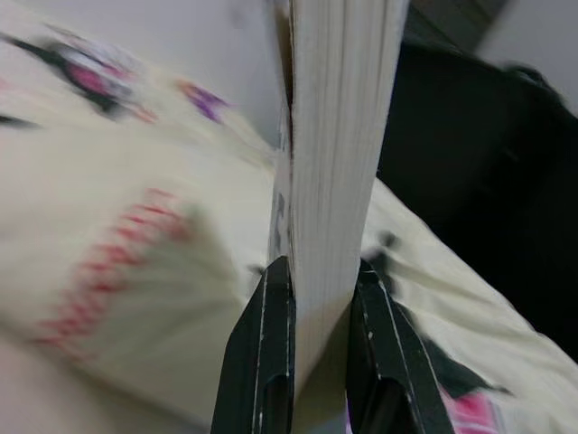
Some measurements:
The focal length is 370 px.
Operator: quick q: the point at (457, 317) under 9.1 in from the cam?
(A) No (B) Yes
Robot: (A)
Operator: Tell me how far into the scene the point at (308, 287) sits, measured from the camera.
(A) 3 in (B) 5 in
Robot: (A)
Operator: Which is the more faraway one, the point at (483, 334) or the point at (284, 394)?
(A) the point at (284, 394) (B) the point at (483, 334)
Robot: (B)
Operator: Could you tell me how far apart the point at (457, 317) and the point at (340, 311) really are?
(A) 25 in (B) 14 in
Robot: (B)
